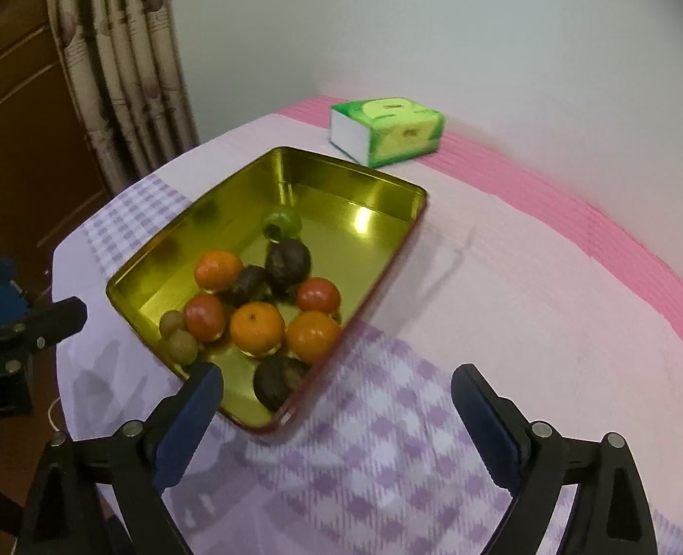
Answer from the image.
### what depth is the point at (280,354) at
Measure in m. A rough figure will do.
Around 0.21 metres.

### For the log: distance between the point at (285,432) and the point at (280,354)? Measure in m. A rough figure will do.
I get 0.06 metres.

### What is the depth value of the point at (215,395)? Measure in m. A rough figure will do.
It's 0.09 metres away.

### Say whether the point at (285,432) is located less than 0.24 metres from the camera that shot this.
Yes.

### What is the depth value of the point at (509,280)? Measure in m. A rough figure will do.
It's 0.26 metres away.

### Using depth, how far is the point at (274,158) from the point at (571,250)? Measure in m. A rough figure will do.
About 0.37 metres.

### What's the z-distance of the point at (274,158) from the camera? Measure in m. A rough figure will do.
Looks like 0.31 metres.

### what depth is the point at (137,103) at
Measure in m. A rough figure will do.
Looks like 0.74 metres.

